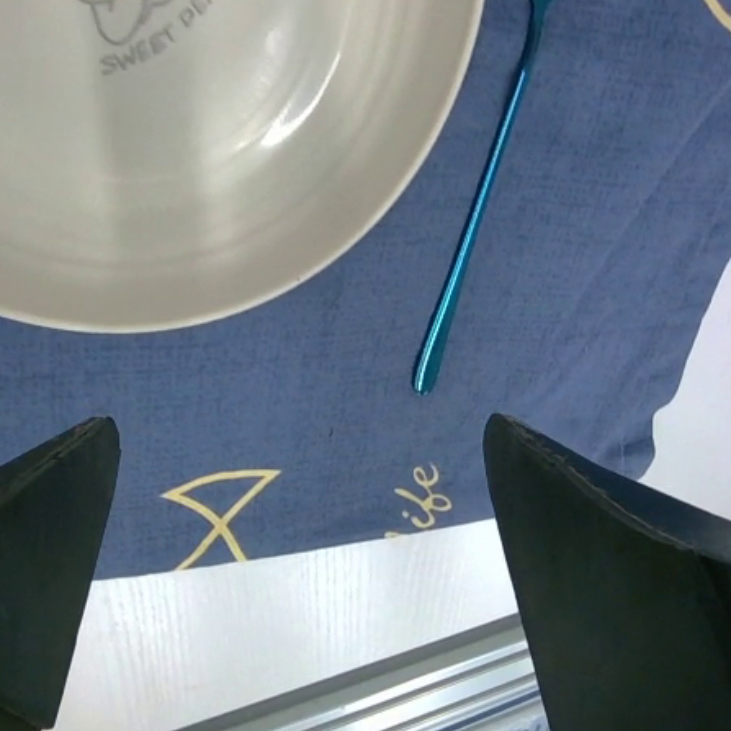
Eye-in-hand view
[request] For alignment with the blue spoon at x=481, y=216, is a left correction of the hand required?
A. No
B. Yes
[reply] A. No
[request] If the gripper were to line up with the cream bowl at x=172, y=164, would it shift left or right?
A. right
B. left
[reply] B. left
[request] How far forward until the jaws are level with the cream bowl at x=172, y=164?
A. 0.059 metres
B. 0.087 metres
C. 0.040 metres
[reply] B. 0.087 metres
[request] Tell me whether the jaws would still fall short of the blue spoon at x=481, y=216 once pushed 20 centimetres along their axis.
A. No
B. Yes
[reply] A. No
